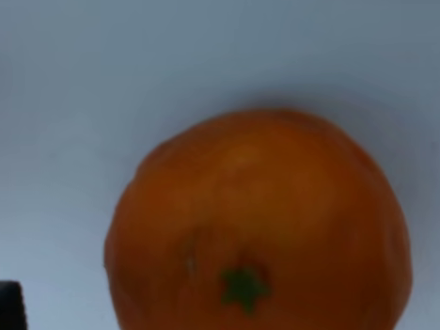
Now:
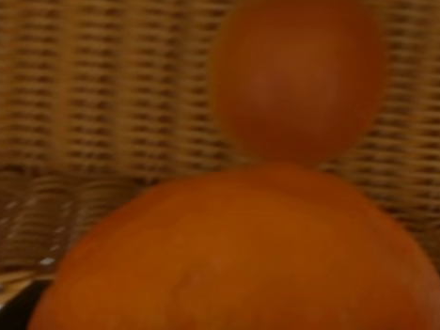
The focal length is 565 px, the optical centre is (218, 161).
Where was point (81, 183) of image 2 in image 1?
out of view
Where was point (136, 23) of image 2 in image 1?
out of view
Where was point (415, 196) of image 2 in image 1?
out of view
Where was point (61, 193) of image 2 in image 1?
out of view
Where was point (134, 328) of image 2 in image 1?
moved
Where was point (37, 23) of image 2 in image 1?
out of view
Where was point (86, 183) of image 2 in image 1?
out of view
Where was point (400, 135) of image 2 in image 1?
out of view
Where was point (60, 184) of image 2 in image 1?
out of view
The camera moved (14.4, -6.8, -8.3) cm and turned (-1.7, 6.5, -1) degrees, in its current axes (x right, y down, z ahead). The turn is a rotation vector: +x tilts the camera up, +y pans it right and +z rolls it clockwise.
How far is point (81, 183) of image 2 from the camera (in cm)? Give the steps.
In image 1: out of view, so can't triangulate
Depth by eye ≈ 24.0 cm
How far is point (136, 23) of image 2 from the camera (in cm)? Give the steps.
In image 1: out of view, so can't triangulate
Depth by eye ≈ 23.7 cm
